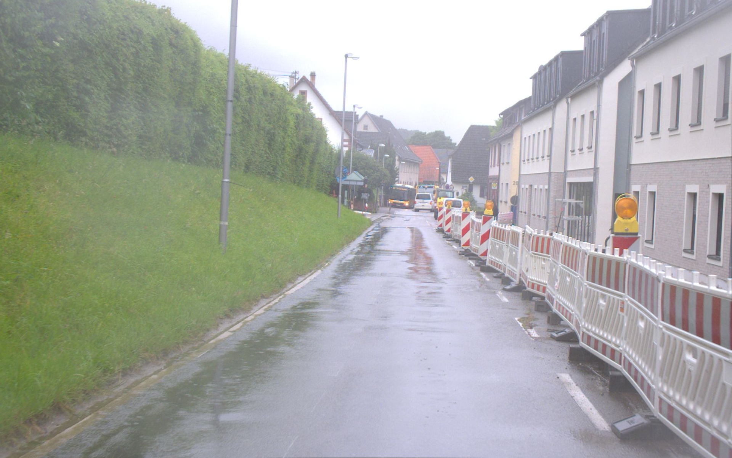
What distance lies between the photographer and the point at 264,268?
2175cm

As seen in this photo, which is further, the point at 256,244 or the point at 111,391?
the point at 256,244

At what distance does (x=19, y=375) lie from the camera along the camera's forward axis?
8697 millimetres

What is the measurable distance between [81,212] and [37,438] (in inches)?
274

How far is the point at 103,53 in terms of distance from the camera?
25.9 metres

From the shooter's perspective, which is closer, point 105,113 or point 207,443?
point 207,443

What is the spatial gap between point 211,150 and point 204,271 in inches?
855

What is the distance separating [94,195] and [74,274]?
404 cm

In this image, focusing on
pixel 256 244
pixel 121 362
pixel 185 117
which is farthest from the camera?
pixel 185 117

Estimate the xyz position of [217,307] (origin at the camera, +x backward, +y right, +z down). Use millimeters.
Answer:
(-15464, -1733, 970)

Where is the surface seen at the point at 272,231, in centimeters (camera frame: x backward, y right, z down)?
(-2894, -203, 15)

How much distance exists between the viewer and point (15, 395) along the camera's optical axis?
8.40 meters

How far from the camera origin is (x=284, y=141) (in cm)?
5458

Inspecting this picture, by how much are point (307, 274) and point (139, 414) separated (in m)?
15.5

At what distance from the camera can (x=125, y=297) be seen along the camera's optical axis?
42.7ft

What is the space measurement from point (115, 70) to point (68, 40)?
3541 millimetres

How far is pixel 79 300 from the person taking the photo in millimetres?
11518

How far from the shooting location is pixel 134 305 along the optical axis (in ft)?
43.0

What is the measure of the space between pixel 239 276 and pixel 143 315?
6.12m

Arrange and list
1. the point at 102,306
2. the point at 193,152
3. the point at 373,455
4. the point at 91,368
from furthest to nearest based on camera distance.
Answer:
the point at 193,152 > the point at 102,306 > the point at 91,368 > the point at 373,455

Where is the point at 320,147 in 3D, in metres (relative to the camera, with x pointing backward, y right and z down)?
(-71.58, -2.39, -4.21)

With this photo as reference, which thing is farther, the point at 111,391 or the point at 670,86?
the point at 670,86

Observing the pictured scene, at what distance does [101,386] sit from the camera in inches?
383
